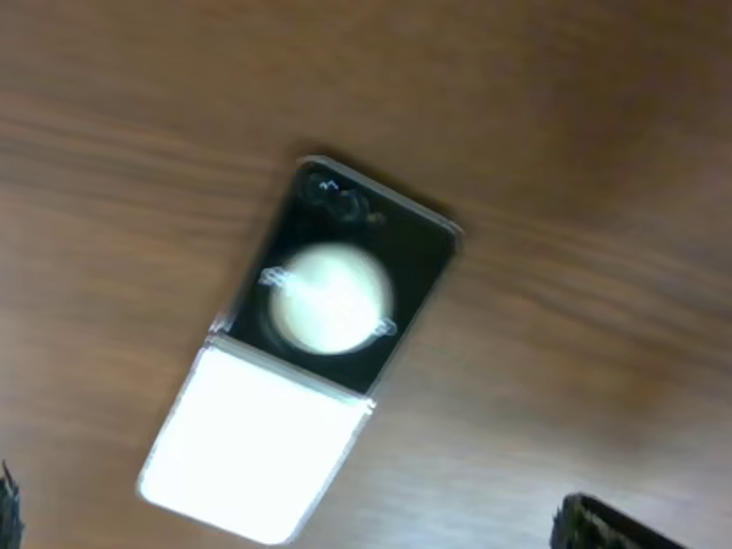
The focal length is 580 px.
fingers to the phone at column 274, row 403 forward along the gripper's axis: 5.3 in.
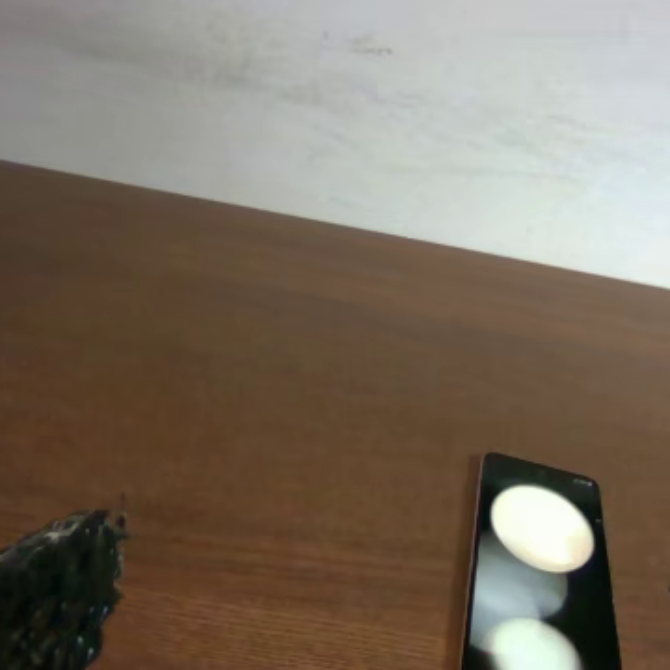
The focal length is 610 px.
fingers to the phone forward along the gripper's axis: 5.3 in.
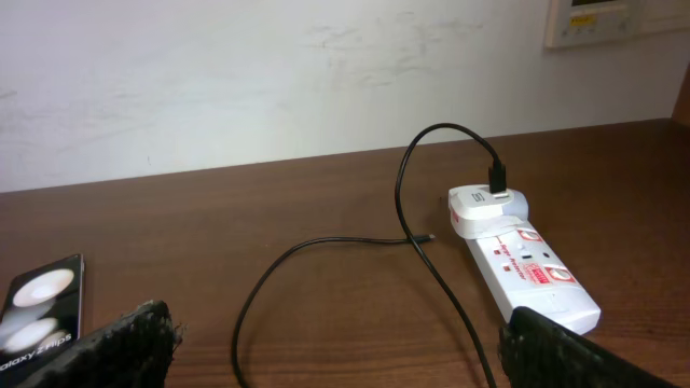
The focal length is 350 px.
fingers to the phone forward along the gripper's axis: 7.7 in.
